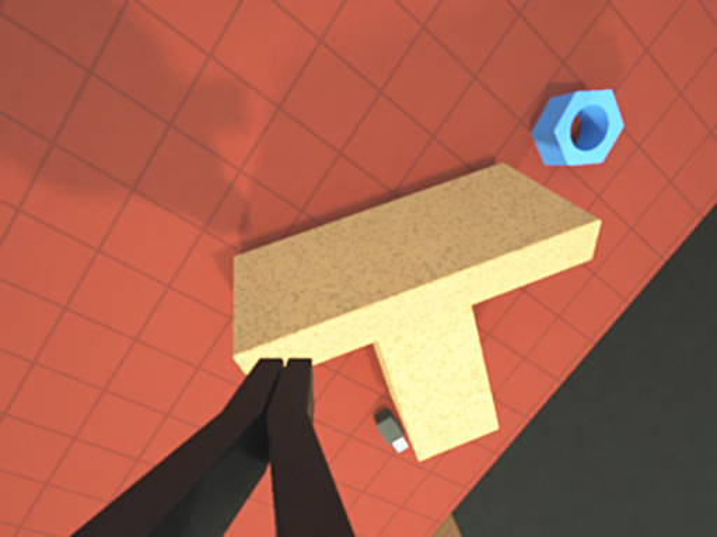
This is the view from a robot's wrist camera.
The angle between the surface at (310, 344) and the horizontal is 20°.
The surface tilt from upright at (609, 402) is 0°.
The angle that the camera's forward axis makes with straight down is 20°.
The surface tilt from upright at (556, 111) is 1°.
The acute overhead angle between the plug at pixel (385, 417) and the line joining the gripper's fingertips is 61°.
